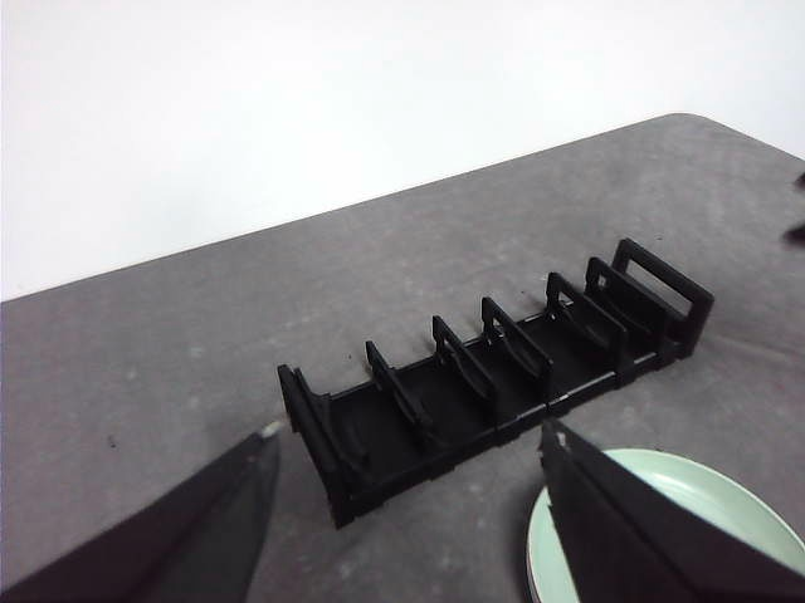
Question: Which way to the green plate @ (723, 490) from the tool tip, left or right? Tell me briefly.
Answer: Right, judging by the image.

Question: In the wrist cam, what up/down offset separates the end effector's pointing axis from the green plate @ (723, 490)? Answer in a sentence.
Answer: Move 23.1 cm down.

